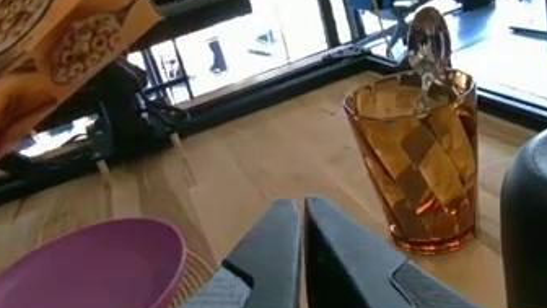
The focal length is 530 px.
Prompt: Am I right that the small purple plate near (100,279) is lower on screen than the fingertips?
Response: Yep

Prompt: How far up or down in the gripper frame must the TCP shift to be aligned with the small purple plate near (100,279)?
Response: Down: 22.7 centimeters

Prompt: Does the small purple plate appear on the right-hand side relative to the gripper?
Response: Nope

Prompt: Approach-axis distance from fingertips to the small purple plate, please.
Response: About 28.4 centimeters

